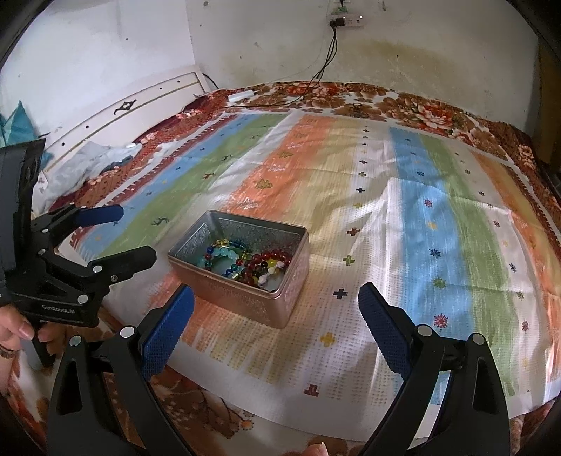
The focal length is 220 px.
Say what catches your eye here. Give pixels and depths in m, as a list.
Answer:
- tin [245, 298]: 0.194 m

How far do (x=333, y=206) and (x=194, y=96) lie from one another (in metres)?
1.271

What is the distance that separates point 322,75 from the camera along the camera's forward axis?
90.4cm

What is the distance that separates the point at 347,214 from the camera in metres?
0.341

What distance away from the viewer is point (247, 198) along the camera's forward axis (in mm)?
400

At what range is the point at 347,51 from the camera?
2.469 ft

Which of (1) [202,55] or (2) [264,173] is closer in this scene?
(2) [264,173]

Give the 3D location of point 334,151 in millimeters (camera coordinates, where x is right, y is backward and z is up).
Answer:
(138, -506, 198)

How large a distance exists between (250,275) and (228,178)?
26.6cm

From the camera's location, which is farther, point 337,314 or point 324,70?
point 324,70

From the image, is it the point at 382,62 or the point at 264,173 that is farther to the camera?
the point at 382,62

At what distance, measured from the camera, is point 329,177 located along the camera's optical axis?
425 mm

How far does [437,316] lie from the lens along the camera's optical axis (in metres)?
0.197

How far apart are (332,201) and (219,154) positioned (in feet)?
1.157

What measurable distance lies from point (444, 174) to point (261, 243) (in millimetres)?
480

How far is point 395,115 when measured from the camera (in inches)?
28.00

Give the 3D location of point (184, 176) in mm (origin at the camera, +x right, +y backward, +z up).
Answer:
(-238, -490, 132)

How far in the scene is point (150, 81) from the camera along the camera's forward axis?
0.824 meters
